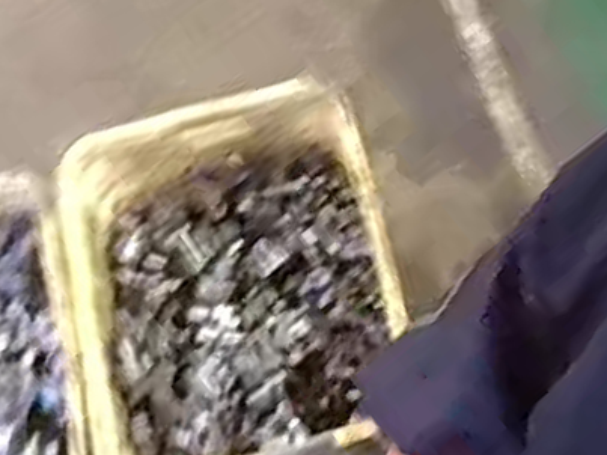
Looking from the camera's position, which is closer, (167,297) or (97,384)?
(97,384)

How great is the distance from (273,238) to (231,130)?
155 millimetres

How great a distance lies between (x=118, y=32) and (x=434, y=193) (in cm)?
73.4

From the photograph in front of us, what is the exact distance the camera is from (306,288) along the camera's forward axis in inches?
46.94

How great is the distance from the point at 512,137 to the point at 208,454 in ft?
2.361

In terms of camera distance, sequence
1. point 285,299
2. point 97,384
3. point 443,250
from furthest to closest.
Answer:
point 443,250
point 285,299
point 97,384

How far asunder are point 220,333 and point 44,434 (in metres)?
0.214

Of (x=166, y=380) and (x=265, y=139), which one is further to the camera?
(x=265, y=139)

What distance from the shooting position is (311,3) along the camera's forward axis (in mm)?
1692

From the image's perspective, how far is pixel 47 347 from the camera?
113.5 centimetres

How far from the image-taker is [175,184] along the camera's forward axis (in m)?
1.284

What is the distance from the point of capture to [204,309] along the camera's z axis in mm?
1164

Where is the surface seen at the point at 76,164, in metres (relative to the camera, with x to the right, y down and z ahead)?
(-0.261, -0.073, 1.162)

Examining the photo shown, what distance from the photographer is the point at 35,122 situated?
1.760m

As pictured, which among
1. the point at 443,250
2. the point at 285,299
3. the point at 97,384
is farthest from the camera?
the point at 443,250

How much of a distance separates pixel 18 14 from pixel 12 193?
69.6 cm

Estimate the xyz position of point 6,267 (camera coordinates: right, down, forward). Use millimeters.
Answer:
(-347, 45, 1202)

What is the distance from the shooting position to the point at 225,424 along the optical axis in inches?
43.32

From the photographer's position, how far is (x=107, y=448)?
105.9 cm

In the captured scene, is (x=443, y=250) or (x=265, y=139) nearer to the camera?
(x=265, y=139)

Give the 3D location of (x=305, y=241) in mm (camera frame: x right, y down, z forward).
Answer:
(2, 17, 1214)

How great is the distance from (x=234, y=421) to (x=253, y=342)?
0.279 ft

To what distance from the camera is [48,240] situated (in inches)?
44.92
